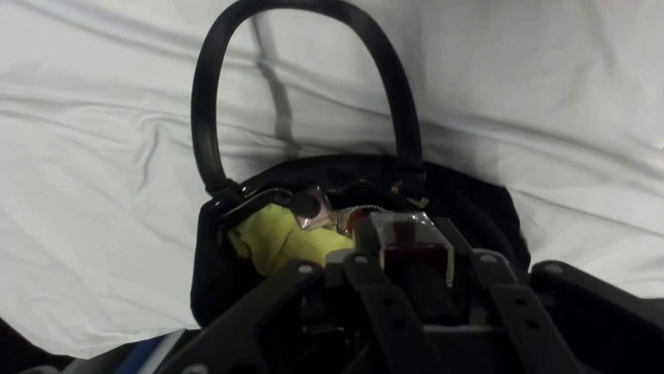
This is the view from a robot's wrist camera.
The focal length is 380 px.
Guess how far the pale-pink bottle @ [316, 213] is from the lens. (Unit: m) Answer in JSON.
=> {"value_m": 0.288}
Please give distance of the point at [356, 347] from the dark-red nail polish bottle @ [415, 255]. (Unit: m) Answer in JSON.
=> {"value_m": 0.050}
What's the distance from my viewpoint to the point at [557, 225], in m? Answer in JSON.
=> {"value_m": 0.389}
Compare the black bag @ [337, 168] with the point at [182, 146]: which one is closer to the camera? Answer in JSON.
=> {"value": "black bag @ [337, 168]"}
